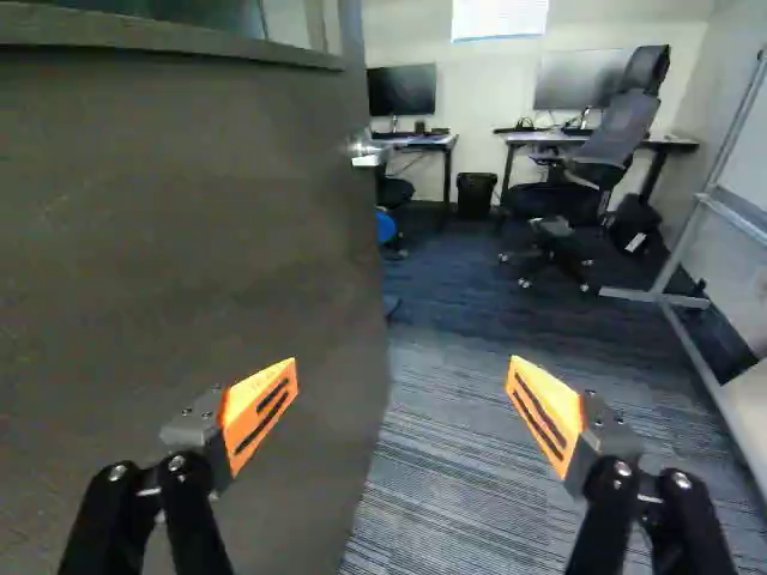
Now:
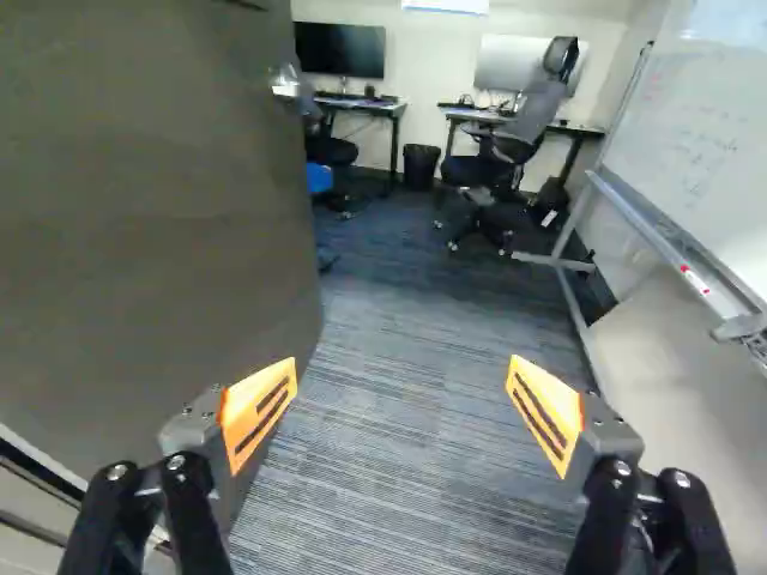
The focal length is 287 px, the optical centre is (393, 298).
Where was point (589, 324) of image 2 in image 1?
[722, 381]
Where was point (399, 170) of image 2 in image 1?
[452, 200]
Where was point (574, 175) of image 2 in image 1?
[660, 191]
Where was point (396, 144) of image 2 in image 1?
[448, 175]
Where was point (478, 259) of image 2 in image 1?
[558, 297]
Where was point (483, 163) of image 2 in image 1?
[558, 191]
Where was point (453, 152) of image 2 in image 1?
[514, 178]
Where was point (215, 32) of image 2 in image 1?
[295, 112]
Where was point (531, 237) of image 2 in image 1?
[613, 264]
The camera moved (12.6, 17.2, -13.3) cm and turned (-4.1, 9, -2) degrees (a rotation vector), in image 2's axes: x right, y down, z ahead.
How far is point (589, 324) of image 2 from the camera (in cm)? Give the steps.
Match in image 1: (722, 381)
Lens distortion: too large to triangulate
Depth by eye ≈ 158.7 cm
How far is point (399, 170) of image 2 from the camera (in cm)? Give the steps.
Match in image 1: (452, 200)
Lens distortion: small
Without the rotation = (452, 200) rotated by (4.1, -9, 2) degrees = (411, 180)
Parallax in x = 411 - 399 = 12 px
Pixels from centre = 411 - 393 = 18 px
Depth = (focal length * move right - pixels from centre * move ahead) / parallax = (287 * 12.6 - 18 * (-13.3)) / 12 = (3616.2 - (-239.4)) / 12 = 3855.6 / 12 = 321.3 cm
